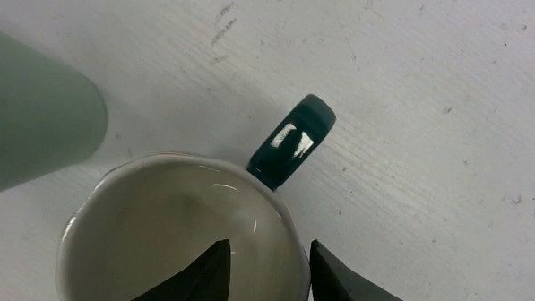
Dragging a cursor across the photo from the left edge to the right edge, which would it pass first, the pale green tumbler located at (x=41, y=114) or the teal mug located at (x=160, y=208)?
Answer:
The pale green tumbler.
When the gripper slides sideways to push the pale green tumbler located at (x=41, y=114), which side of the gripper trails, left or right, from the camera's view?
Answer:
Right.
